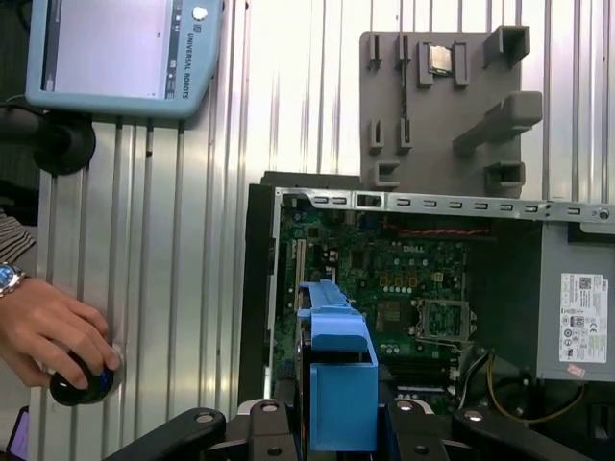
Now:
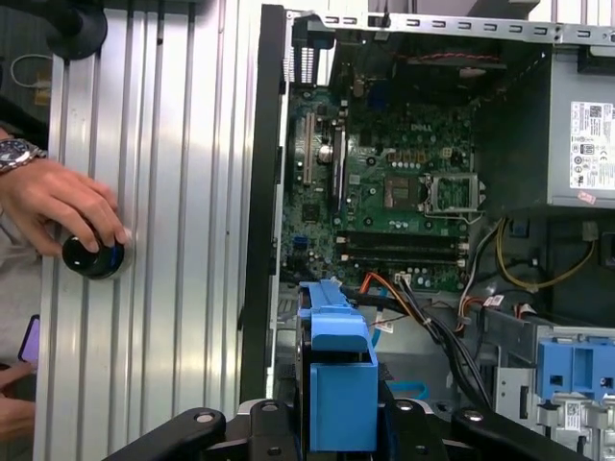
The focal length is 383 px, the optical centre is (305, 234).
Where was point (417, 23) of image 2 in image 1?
[408, 203]
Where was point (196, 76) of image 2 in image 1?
[186, 191]
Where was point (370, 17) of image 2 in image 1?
[360, 196]
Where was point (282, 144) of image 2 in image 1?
[270, 326]
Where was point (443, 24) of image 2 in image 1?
[434, 203]
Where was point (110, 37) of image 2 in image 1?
[99, 151]
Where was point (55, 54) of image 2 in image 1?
[42, 169]
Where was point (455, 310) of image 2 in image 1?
hidden
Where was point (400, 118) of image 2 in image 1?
[392, 240]
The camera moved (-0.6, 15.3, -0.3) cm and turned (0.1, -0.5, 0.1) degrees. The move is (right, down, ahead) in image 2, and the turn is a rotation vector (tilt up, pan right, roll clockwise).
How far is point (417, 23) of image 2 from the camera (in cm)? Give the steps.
Same point in image 1: (408, 203)
Lens distortion: small
Corrected for the turn = (408, 203) rotated by (-0.1, 0.5, -0.1) degrees = (412, 203)
Parallax in y = 203 - 23 = 180 px
Pixels from centre = 203 - 234 = -31 px
Depth = (focal length * move down - pixels from centre * move ahead) / parallax = (383 * 15.3 - (-31) * (-0.3)) / 180 = (5859.9 - 9.3) / 180 = 5850.6 / 180 = 32.5 cm
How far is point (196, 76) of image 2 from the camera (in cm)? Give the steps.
Same point in image 1: (186, 191)
Lens distortion: small
Corrected for the turn = (186, 191) rotated by (-0.1, 0.5, -0.1) degrees = (190, 192)
Parallax in y = 192 - 76 = 116 px
Pixels from centre = 192 - 234 = -42 px
Depth = (focal length * move down - pixels from centre * move ahead) / parallax = (383 * 15.3 - (-42) * (-0.3)) / 116 = (5859.9 - 12.6) / 116 = 5847.3 / 116 = 50.4 cm
